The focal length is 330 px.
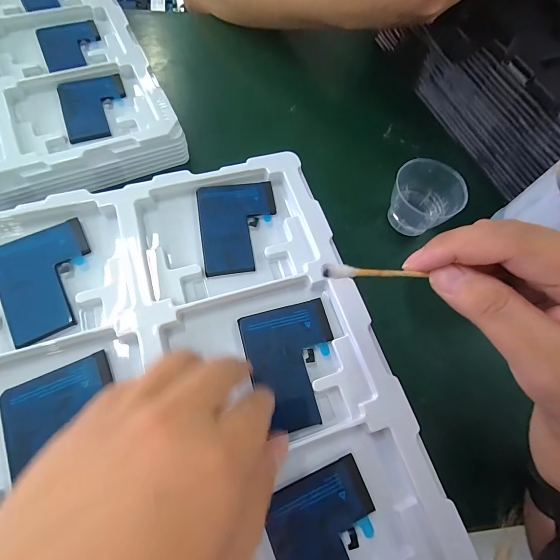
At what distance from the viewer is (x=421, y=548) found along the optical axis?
0.180m

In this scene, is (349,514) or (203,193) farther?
(203,193)

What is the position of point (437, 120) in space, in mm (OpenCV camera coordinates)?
(191, -193, 403)

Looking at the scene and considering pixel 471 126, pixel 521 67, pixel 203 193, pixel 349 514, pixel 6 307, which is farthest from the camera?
pixel 471 126

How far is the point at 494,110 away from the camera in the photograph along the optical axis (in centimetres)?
34.4

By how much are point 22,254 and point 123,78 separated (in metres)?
0.218

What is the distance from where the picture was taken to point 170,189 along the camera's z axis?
0.259 m

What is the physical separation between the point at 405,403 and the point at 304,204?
0.156 m

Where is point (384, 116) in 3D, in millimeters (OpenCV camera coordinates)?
(142, -221, 450)

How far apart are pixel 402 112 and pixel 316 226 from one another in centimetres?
28.7

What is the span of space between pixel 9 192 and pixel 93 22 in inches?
9.00

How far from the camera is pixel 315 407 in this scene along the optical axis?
0.206 meters

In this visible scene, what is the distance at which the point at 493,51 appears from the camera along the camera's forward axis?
0.325 m

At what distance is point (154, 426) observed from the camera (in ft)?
0.349

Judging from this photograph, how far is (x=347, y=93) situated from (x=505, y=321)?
433 mm

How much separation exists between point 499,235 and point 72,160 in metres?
0.321

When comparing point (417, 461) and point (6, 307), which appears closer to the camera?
point (417, 461)

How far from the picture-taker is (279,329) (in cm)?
22.2

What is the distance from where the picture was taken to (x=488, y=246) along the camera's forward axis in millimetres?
138

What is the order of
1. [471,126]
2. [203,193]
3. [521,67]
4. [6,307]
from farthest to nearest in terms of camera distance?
[471,126]
[521,67]
[203,193]
[6,307]

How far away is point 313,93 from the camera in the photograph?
1.581 feet

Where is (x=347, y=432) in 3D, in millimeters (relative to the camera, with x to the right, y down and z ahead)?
(42, 94, 206)

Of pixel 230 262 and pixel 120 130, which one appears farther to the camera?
pixel 120 130
